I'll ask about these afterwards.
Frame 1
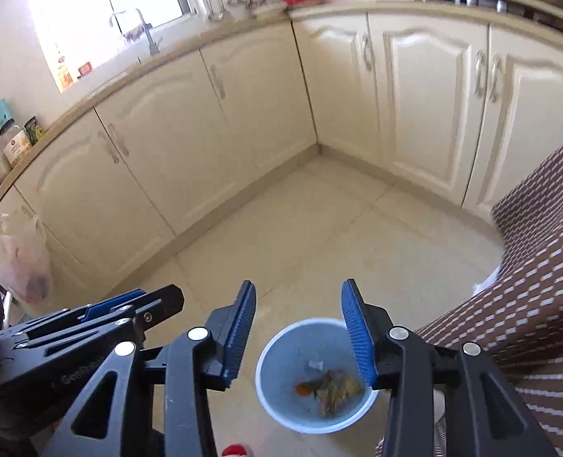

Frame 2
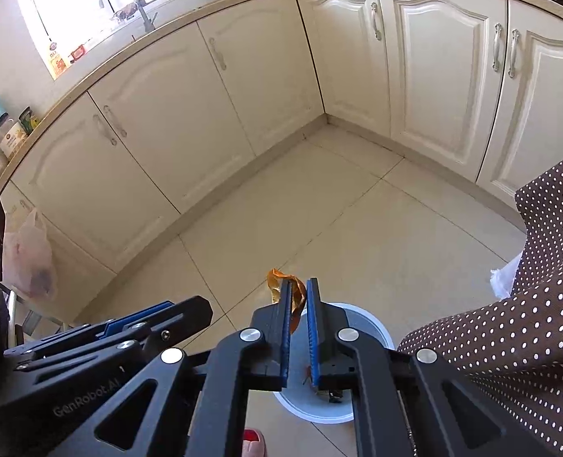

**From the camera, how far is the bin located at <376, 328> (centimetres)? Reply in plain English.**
The z-distance from the camera to the bin located at <376, 328> is 43.2 cm.

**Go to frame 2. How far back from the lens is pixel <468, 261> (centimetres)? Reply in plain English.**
The camera is separated from pixel <468, 261> by 65.4 cm.

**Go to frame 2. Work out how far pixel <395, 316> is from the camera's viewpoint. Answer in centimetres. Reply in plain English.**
Seen from the camera, pixel <395, 316> lies at a depth of 65.0 cm.

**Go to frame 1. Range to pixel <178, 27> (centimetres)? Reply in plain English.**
The camera sees pixel <178, 27> at a depth of 97.1 cm.

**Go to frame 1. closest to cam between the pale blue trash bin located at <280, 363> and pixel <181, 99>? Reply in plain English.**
Comparing the pale blue trash bin located at <280, 363> and pixel <181, 99>, the smaller distance from the camera belongs to the pale blue trash bin located at <280, 363>.

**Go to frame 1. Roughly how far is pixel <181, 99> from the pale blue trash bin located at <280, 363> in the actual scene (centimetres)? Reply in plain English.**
Going straight from pixel <181, 99> to the pale blue trash bin located at <280, 363> covers 88.5 cm.

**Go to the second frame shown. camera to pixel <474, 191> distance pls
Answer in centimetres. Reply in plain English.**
The estimated depth of pixel <474, 191> from the camera is 73.5 cm.

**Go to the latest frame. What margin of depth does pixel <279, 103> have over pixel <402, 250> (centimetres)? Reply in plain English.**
Pixel <279, 103> sits deeper in the scene than pixel <402, 250>, by 24.1 cm.

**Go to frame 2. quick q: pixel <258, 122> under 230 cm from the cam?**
Yes.

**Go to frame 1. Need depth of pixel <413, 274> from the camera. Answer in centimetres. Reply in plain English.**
Along the camera's viewing axis, pixel <413, 274> is 75.5 cm out.

